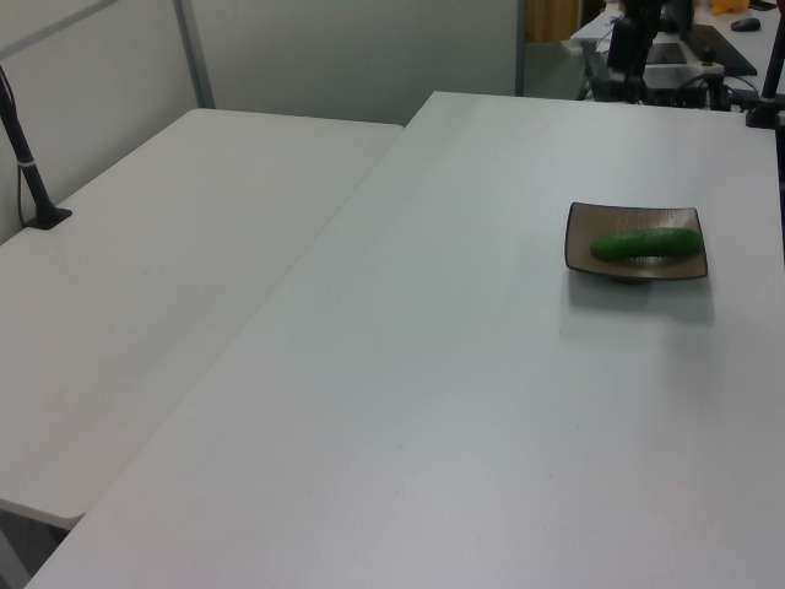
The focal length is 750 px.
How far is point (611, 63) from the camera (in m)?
0.940
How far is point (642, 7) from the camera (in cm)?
92.0
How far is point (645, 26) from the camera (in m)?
0.945
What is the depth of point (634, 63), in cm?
103.9
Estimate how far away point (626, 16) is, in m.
0.933
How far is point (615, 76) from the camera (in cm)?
96.2
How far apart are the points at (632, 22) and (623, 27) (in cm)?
1.9
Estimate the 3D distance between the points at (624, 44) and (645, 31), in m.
0.048
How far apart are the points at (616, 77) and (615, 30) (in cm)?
6.6
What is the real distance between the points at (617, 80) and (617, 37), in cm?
6.1
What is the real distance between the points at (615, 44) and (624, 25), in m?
0.025
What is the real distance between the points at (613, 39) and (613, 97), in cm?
8.4
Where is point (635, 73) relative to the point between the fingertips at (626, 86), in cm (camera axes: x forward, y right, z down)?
2.7, 2.2, -2.6
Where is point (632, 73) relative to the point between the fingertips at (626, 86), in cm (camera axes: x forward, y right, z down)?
3.0, 1.8, -2.7
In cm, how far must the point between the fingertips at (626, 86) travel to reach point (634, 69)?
4.5
